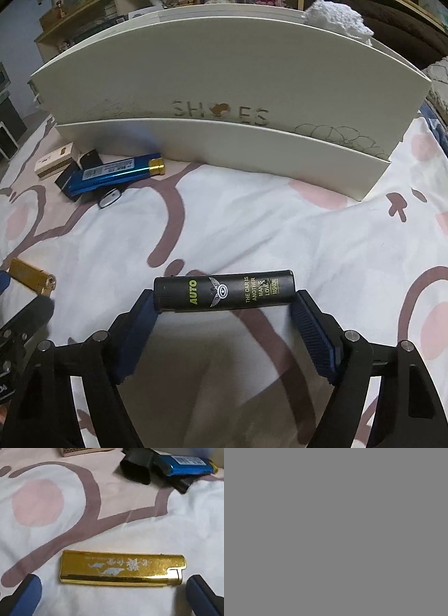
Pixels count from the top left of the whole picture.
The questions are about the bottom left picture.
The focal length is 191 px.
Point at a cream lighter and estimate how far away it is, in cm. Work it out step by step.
Pixel: (119, 568)
Endpoints: (122, 586), (123, 553)
Apparent size = sqrt((123 - 122)^2 + (586 - 553)^2) = 33 px
Physical size: about 2.0 cm
Depth = focal length * physical size / apparent size = 191 * 2.0 / 33 = 11.6 cm
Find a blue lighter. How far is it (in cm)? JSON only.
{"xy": [189, 464], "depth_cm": 15.6}
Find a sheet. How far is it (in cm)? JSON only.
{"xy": [52, 504], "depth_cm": 13.6}
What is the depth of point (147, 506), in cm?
14.7
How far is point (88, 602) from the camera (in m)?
0.10
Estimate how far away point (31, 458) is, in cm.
16.0
